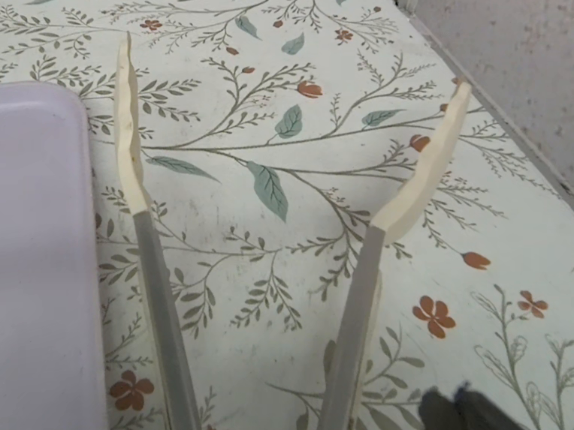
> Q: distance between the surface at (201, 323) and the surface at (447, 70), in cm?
25
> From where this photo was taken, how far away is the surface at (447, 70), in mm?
360
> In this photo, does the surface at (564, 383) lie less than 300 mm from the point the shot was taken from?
Yes
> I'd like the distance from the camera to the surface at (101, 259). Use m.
0.22
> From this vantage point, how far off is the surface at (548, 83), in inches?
15
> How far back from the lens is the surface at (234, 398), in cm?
20
